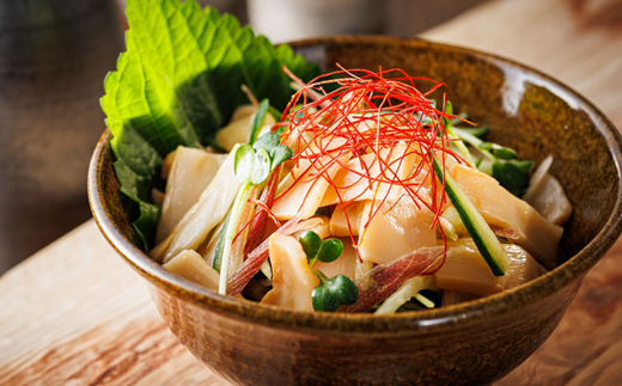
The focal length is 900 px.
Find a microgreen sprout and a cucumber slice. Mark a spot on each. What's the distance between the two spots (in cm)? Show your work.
Microgreen sprout: at (250, 177), depth ≈ 21.6 cm
Cucumber slice: at (475, 225), depth ≈ 20.6 cm
Difference across the image ≈ 5.3 cm
Depth difference = 21.6 - 20.6 = 1.0 cm
Straight-line distance = √(difference across the image² + depth difference²) = √(5.3² + 1.0²) = 5.4 cm
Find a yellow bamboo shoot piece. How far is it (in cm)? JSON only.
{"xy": [202, 214], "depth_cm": 22.6}
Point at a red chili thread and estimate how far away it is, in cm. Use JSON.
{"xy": [371, 132], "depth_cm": 22.6}
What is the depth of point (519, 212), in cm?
22.4
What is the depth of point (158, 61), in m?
0.249
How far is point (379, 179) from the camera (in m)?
0.210
